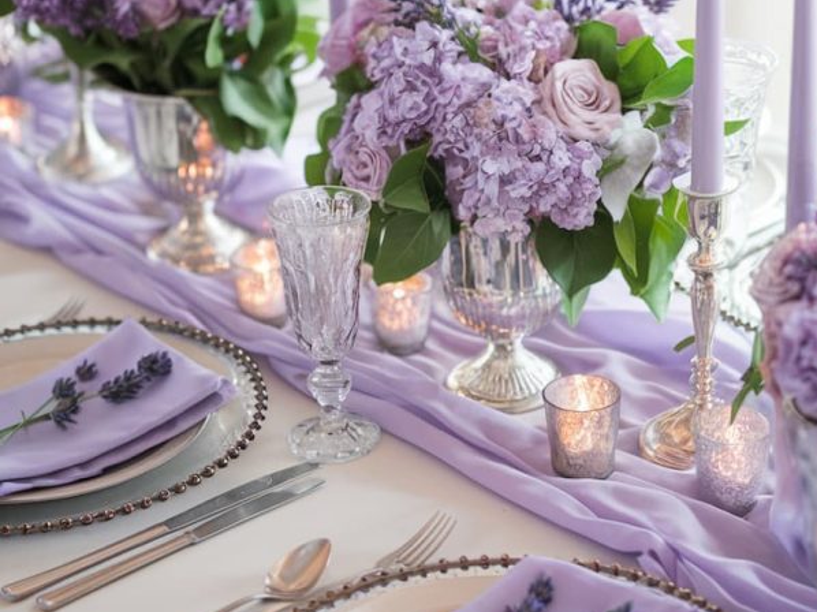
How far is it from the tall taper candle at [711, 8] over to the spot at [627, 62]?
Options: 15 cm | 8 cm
15 cm
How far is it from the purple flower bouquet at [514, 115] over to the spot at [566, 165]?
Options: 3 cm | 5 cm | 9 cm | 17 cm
5 cm
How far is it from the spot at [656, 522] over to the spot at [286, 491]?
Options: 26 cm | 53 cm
26 cm
